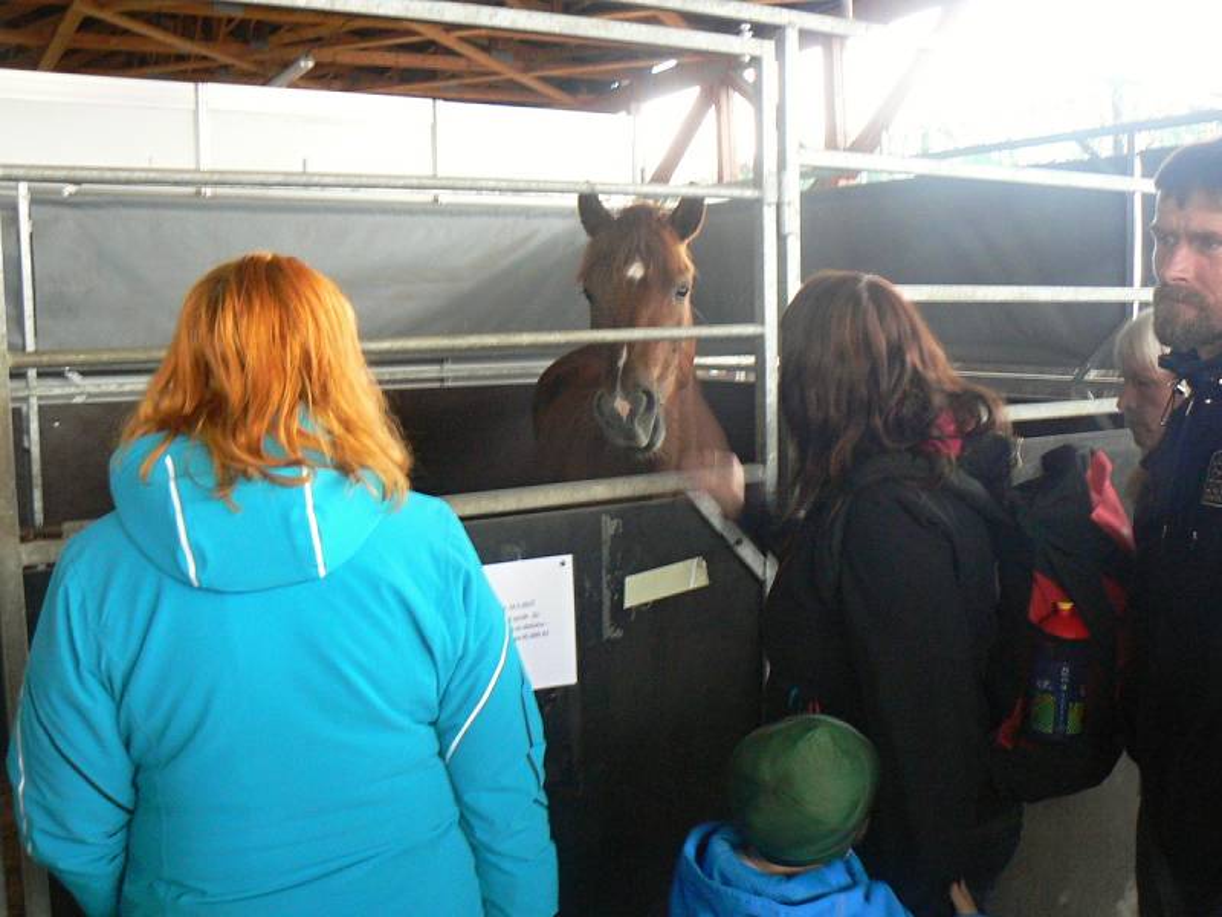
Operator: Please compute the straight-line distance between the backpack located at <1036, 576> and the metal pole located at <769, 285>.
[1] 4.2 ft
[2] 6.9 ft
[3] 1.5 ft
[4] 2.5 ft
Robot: 4
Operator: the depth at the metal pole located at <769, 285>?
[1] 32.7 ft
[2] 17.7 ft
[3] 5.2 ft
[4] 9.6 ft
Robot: 4
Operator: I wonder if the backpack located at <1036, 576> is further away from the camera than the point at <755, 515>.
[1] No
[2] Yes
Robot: 1
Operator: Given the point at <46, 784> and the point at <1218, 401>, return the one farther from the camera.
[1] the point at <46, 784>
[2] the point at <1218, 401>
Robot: 2
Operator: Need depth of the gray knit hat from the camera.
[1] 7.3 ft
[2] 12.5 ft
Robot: 1
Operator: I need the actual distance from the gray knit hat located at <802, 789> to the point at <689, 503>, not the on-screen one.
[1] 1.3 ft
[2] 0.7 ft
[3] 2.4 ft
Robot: 3
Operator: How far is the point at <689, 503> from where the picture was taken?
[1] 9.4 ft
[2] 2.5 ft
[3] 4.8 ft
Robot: 1
